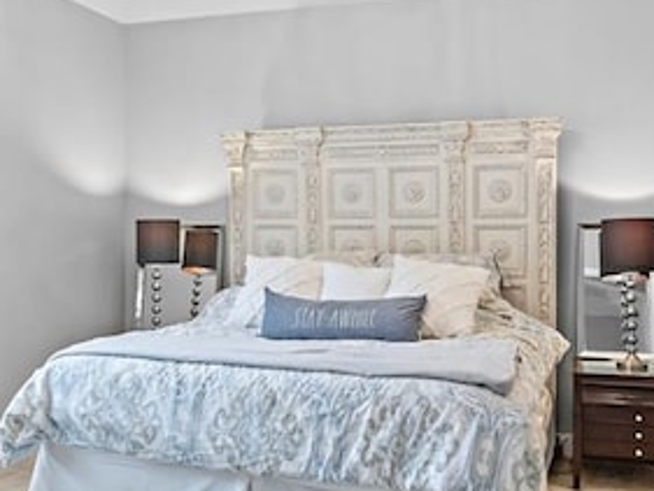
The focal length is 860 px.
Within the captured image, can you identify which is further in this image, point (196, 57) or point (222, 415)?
point (196, 57)

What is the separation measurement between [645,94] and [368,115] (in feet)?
4.98

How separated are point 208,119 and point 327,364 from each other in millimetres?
2728

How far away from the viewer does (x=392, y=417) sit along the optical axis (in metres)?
2.88

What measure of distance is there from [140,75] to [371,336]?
268 cm

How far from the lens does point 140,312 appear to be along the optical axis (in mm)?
5323

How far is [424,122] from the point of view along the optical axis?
16.5 ft

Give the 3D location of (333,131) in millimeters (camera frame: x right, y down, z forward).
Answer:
(35, -670, 5079)

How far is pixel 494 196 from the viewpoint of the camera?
4822 millimetres

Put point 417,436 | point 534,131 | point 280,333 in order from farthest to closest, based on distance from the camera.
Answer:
point 534,131 → point 280,333 → point 417,436

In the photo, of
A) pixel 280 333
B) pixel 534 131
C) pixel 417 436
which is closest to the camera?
pixel 417 436

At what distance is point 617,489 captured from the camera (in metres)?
4.15

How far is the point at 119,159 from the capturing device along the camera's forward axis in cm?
553

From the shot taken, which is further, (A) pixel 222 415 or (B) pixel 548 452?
(B) pixel 548 452

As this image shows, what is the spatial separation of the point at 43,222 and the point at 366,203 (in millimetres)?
1850

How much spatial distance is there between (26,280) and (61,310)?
1.27 ft

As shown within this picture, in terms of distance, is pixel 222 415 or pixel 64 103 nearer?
pixel 222 415

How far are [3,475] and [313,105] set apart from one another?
2.73 meters

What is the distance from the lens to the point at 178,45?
18.0 feet

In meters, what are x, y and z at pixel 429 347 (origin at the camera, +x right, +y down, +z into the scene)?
(0.41, 0.42, 3.50)

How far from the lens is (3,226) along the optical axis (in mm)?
4409

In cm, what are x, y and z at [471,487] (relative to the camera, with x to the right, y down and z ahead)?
(45, 77, 274)

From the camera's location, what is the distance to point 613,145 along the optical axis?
4764 millimetres
